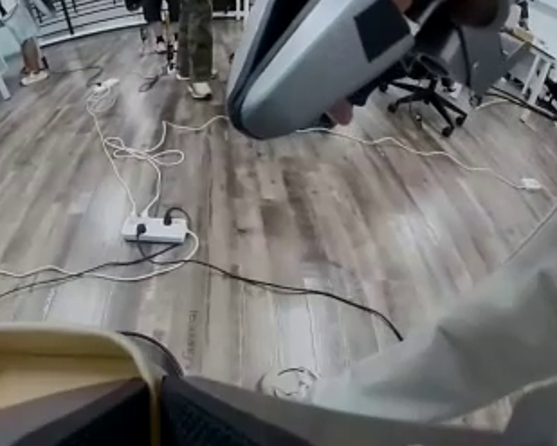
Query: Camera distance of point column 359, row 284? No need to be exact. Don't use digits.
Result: thirty-six inches
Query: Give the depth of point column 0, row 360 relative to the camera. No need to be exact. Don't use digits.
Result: three inches
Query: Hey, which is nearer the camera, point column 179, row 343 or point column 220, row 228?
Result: point column 179, row 343
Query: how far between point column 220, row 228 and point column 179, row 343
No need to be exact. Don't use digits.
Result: seventeen inches
